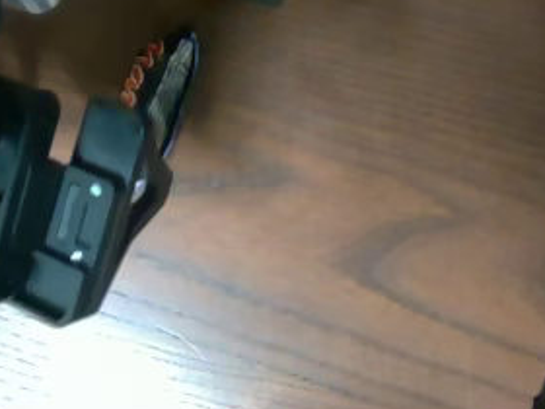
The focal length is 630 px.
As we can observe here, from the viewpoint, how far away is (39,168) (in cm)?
17.1

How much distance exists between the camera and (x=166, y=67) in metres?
0.289

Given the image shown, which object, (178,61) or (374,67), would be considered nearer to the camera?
(178,61)

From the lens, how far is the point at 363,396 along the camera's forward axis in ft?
1.027

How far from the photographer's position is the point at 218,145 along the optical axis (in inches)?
12.34

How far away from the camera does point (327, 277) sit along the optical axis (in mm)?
314

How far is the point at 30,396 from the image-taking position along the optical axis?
30.8 cm

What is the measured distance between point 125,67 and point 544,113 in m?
0.208

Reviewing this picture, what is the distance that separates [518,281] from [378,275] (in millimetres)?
67

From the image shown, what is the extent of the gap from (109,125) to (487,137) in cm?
20.4

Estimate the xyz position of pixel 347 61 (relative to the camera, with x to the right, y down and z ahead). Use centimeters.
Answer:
(3.6, -7.1, 31.6)

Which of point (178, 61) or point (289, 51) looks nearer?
point (178, 61)

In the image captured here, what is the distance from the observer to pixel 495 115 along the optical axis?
318 millimetres

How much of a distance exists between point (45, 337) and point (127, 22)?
164 mm

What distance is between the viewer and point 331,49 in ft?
1.037

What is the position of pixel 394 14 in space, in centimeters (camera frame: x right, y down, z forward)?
(6.0, -9.4, 31.8)

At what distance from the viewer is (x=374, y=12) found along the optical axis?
317 millimetres

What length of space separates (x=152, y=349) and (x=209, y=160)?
98 mm

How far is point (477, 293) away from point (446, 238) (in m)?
0.030

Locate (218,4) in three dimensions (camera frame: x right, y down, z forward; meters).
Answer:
(-0.027, -0.101, 0.315)
